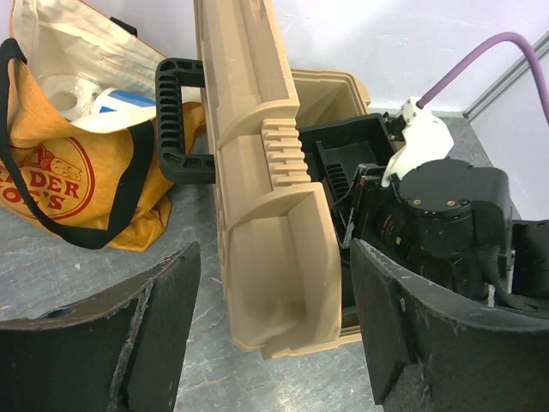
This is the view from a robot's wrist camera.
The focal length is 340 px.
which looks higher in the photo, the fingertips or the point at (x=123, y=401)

the fingertips

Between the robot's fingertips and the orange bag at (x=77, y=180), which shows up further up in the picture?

the orange bag at (x=77, y=180)

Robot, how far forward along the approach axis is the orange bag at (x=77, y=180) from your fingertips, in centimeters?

23.1

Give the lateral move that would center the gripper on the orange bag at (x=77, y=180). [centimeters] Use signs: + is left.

+26.4

